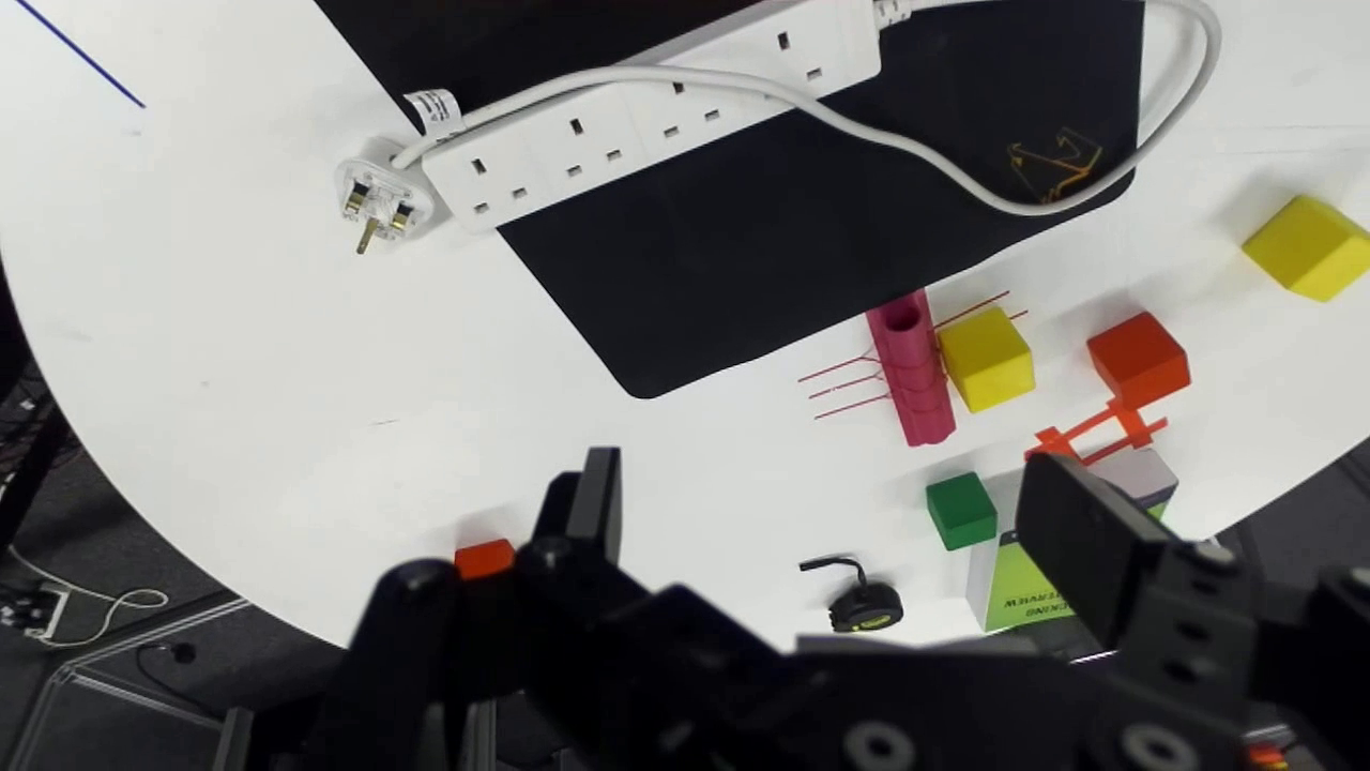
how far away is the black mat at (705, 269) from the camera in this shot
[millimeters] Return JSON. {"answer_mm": 475}
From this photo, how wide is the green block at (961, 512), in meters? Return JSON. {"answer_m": 0.058}
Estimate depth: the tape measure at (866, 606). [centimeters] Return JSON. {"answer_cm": 84.3}
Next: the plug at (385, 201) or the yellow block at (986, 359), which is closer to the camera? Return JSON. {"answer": "plug"}
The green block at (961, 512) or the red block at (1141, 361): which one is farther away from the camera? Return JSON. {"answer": "green block"}
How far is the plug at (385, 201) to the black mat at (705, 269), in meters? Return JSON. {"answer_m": 0.196}
